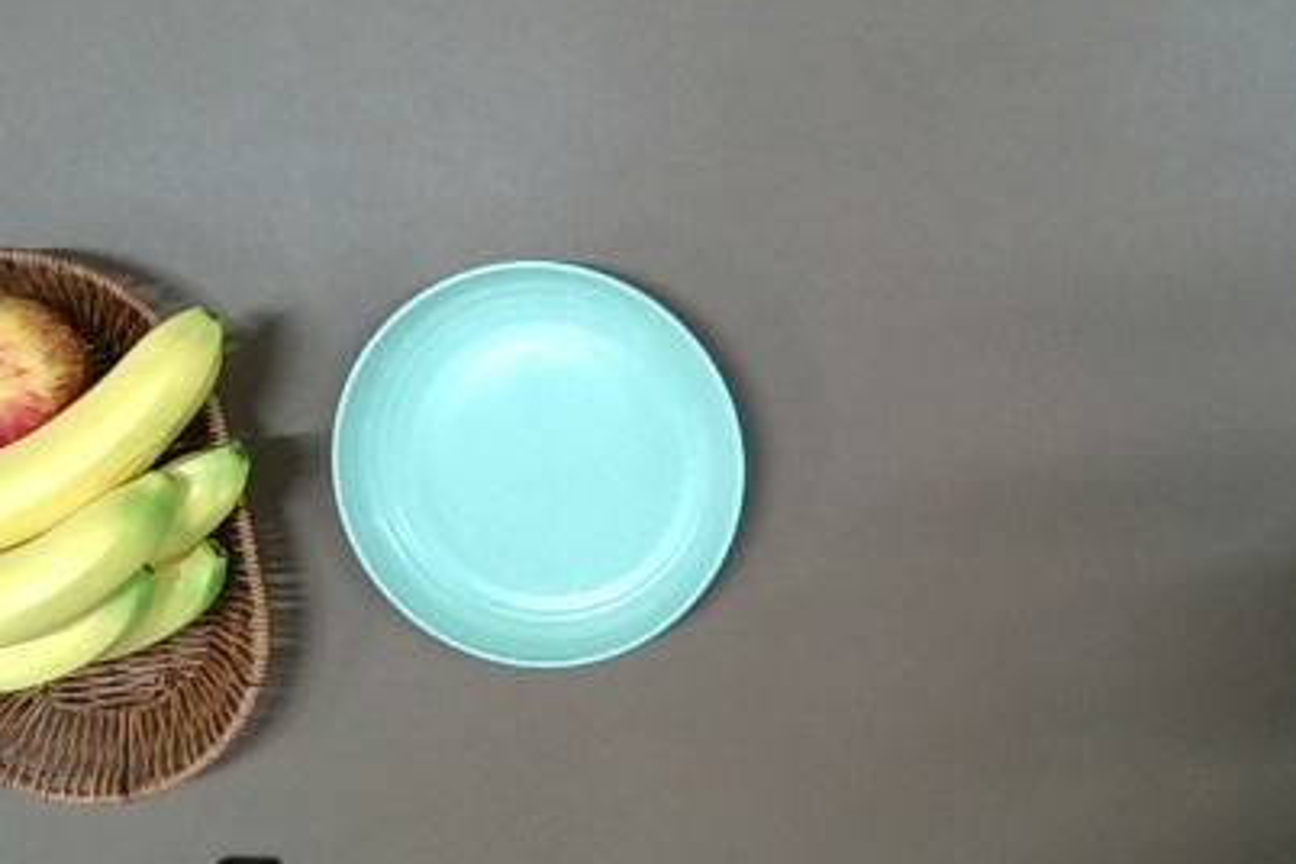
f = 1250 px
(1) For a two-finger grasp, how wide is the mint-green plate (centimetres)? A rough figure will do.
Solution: 20 centimetres
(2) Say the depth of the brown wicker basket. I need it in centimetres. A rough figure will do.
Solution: 65 centimetres
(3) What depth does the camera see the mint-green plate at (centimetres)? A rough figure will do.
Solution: 62 centimetres
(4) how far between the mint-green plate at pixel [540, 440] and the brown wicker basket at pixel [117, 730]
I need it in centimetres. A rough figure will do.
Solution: 27 centimetres
